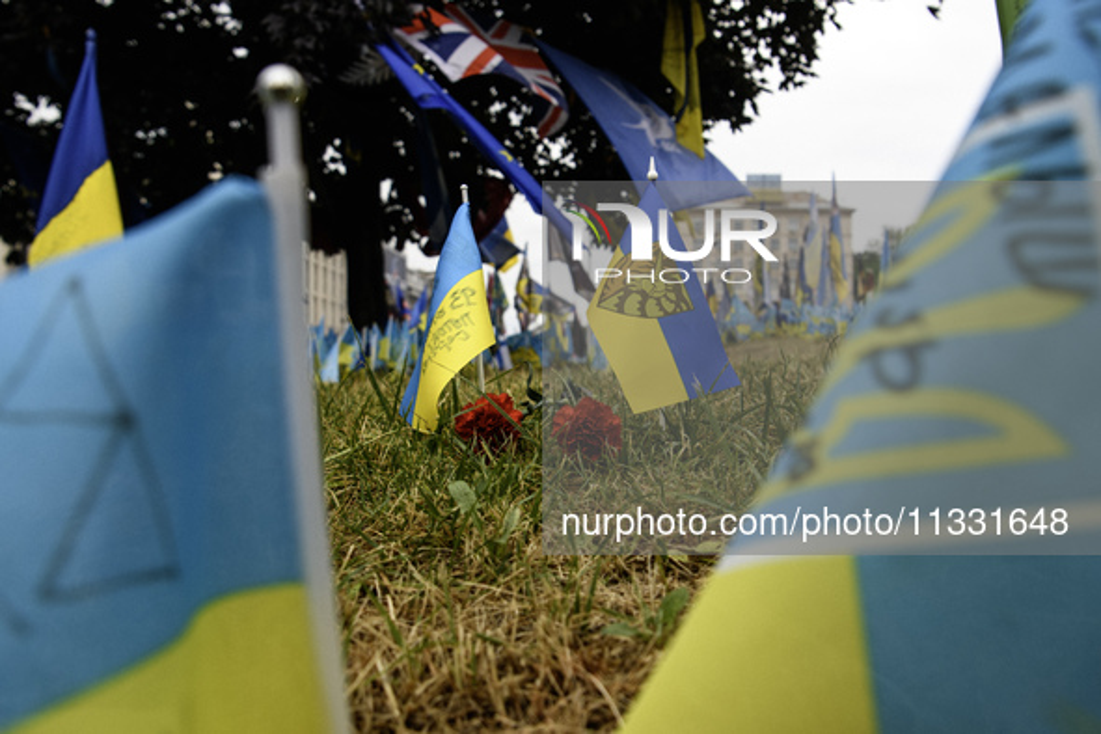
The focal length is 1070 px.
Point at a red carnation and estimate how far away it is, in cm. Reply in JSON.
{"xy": [489, 421], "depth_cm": 100.8}
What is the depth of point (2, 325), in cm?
51.8
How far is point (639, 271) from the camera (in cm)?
106.6
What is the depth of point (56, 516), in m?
0.500
